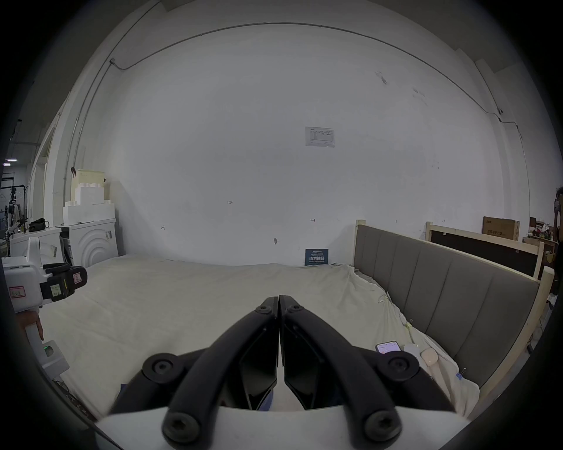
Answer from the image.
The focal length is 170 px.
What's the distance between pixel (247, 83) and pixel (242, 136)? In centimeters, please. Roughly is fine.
roughly 54 centimeters
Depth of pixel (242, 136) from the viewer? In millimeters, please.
It's 1123 millimeters away.
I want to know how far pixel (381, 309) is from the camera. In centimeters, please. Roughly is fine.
Its depth is about 55 centimeters.
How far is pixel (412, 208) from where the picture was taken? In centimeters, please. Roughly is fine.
Estimated at 117 centimeters.
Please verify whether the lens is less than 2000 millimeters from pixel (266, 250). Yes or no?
yes
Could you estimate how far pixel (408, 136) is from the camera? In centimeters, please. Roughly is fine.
109 centimeters from the camera.
